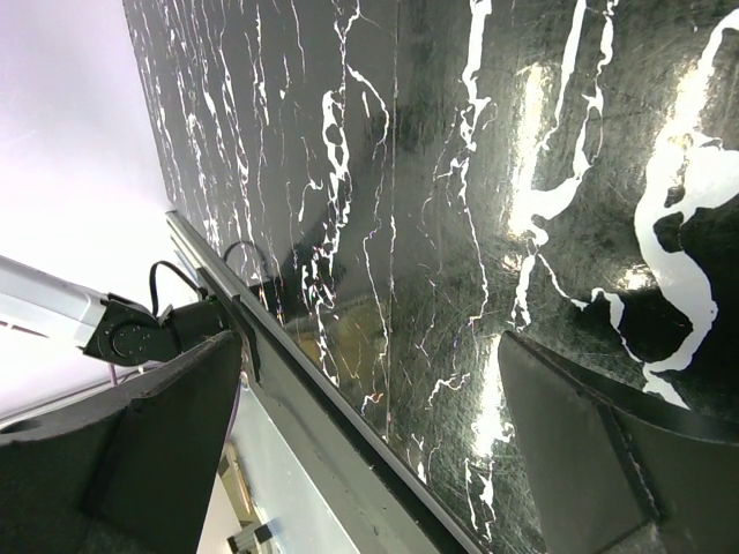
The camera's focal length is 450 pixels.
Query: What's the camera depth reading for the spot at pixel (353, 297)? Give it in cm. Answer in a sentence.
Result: The z-distance from the camera to the spot at pixel (353, 297) is 26.8 centimetres.
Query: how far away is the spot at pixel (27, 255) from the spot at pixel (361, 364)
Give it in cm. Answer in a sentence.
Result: The distance of the spot at pixel (361, 364) from the spot at pixel (27, 255) is about 64.7 centimetres.
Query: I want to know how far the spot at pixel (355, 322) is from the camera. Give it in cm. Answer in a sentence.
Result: The z-distance from the camera to the spot at pixel (355, 322) is 27.7 centimetres.
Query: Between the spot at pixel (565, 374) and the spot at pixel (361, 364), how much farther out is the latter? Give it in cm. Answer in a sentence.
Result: Relative to the spot at pixel (565, 374), the spot at pixel (361, 364) is further back by 18.4 centimetres.
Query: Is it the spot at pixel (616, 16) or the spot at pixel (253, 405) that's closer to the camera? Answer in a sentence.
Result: Of the spot at pixel (616, 16) and the spot at pixel (253, 405), the camera is closer to the spot at pixel (616, 16).
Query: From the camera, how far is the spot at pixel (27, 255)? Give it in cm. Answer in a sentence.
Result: The range from the camera to the spot at pixel (27, 255) is 67.0 centimetres.
